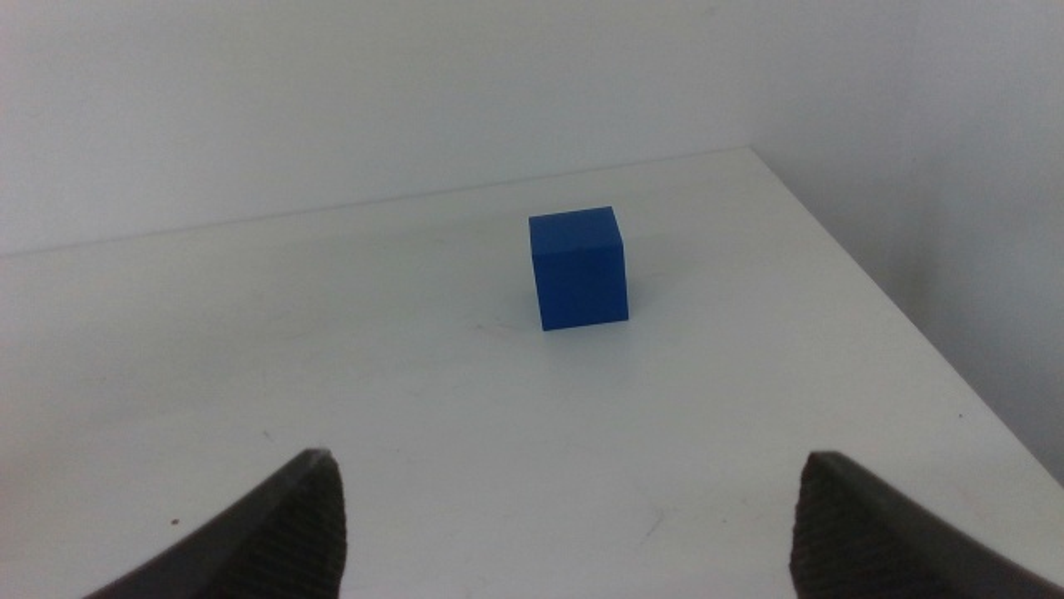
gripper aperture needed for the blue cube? 1.9 inches
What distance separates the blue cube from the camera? 16.1 inches
